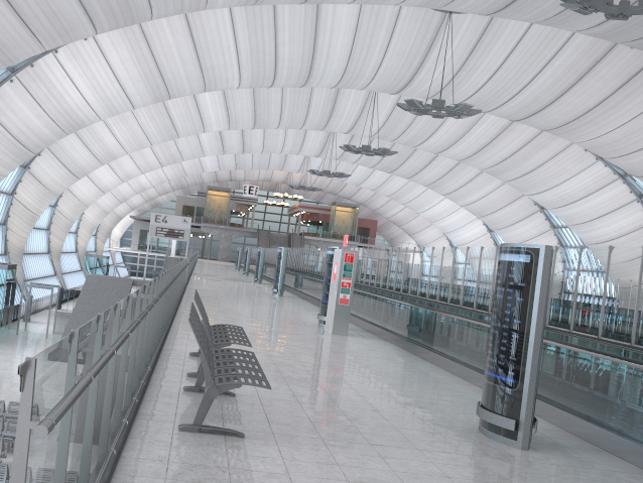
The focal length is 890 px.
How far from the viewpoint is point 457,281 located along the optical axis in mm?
20227

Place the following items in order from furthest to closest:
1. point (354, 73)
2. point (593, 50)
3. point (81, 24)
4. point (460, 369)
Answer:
point (354, 73) > point (593, 50) > point (81, 24) > point (460, 369)

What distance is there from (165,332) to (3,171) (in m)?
38.4

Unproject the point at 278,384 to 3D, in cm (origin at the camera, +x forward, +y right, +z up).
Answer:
(1042, -50, -167)

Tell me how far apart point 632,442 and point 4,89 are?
40.9 m

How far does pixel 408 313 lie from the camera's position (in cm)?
1788

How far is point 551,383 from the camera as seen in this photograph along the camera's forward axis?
10.6 meters

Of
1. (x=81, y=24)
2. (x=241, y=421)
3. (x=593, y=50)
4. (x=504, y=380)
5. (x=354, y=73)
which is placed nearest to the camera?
(x=241, y=421)

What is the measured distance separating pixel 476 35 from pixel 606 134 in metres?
11.1

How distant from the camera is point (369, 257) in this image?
101ft

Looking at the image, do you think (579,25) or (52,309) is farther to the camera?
(52,309)

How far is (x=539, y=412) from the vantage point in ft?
34.7

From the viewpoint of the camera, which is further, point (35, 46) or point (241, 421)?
point (35, 46)

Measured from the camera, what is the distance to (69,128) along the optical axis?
48.8m

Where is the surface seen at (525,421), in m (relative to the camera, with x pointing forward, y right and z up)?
(8.29, 1.85, -1.64)

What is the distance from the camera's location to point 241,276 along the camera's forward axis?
183 ft

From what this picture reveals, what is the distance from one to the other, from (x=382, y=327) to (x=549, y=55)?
99.3 feet

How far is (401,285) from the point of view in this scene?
2543cm

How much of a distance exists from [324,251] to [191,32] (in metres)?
12.8

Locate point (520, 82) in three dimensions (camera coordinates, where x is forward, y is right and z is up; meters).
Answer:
(48.59, 10.53, 8.46)

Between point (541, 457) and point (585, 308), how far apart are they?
19.4ft

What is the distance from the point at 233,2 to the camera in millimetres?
33775
